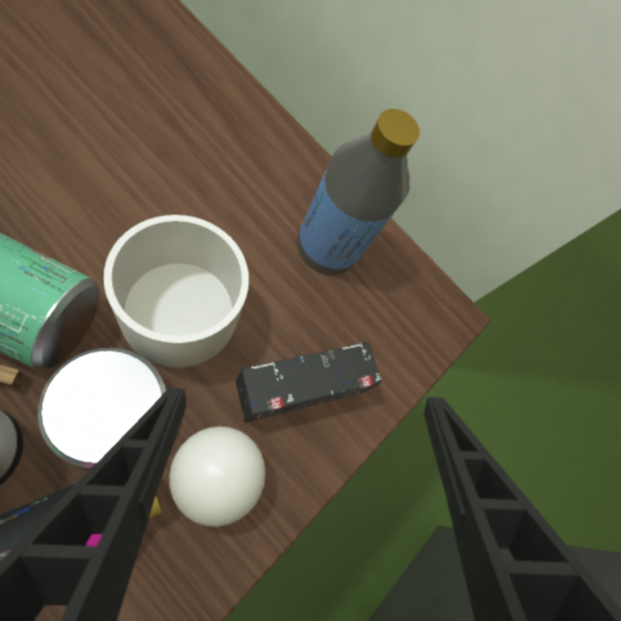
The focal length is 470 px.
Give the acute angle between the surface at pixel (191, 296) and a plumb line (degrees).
about 90 degrees
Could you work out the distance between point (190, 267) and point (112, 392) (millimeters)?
about 130 mm
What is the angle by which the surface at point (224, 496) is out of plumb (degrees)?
about 65 degrees
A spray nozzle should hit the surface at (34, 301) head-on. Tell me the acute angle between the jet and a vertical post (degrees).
about 4 degrees
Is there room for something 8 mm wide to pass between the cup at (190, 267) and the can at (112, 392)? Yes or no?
no
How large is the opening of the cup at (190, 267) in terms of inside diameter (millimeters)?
about 90 mm
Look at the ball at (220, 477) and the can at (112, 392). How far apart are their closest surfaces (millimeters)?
about 19 mm
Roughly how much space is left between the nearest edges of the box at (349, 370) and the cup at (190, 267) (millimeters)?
about 27 mm
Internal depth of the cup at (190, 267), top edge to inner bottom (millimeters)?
about 72 mm
